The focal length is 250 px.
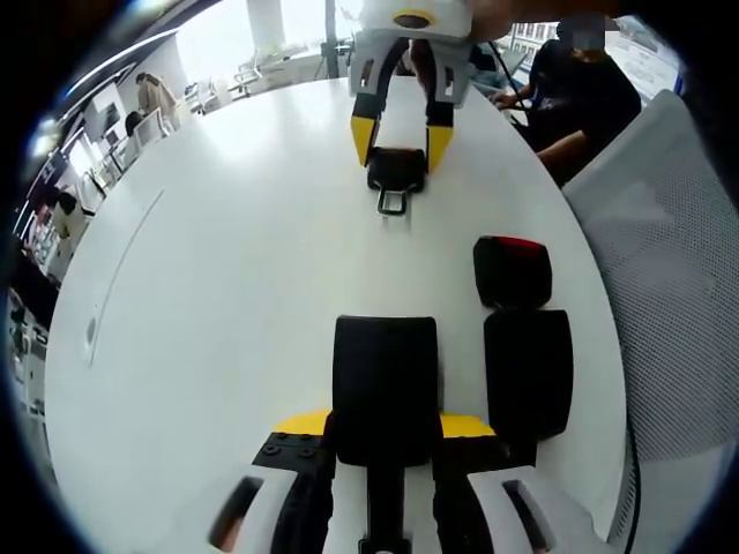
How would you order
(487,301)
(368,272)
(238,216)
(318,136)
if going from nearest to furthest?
1. (487,301)
2. (368,272)
3. (238,216)
4. (318,136)

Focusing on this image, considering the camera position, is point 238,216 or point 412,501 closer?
point 412,501

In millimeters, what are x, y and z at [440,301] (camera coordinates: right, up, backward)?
(36, -5, -150)

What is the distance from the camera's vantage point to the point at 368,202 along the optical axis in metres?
0.189

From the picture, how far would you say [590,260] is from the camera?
0.166 m

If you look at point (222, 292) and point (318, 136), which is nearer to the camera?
point (222, 292)

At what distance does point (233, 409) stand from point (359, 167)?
0.225m

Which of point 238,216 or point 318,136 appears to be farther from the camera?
point 318,136

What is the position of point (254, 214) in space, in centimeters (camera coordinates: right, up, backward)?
(-11.4, 7.1, -18.9)

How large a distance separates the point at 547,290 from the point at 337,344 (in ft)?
0.421

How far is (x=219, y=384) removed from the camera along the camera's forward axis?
12.6cm

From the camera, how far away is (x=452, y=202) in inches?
7.45

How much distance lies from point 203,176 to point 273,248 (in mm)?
207

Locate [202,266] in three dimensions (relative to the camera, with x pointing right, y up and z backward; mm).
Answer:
(-153, 23, -167)

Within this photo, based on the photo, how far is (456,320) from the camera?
5.69 inches

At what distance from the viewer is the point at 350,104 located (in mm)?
303

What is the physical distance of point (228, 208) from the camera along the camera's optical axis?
196 mm

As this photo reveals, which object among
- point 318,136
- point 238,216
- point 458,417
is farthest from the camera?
point 318,136

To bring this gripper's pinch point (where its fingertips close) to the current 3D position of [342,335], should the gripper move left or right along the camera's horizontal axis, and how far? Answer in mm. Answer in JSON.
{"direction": "left", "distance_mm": 21}

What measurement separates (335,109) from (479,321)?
1.193 ft

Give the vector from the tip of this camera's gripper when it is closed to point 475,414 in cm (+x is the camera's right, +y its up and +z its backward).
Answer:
(4.9, -1.0, -0.4)

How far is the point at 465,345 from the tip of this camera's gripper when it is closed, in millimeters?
58

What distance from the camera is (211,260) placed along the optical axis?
0.555 ft

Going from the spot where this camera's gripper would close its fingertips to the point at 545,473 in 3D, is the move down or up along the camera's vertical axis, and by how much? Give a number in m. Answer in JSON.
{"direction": "down", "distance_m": 0.057}

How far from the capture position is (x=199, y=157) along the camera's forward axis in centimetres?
26.5

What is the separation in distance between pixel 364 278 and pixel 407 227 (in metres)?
0.053

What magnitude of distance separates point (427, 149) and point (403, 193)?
0.155 feet
